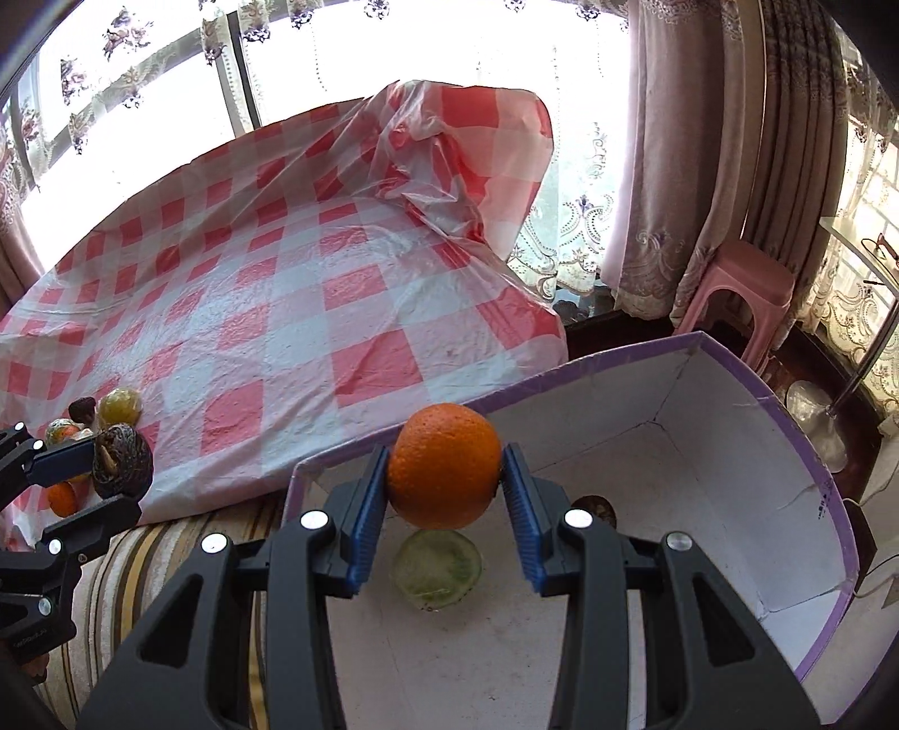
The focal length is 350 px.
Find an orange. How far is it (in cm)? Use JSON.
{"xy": [448, 452], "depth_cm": 10.0}
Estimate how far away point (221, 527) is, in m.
0.172
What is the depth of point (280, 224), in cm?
46.8
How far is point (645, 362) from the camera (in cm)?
21.9
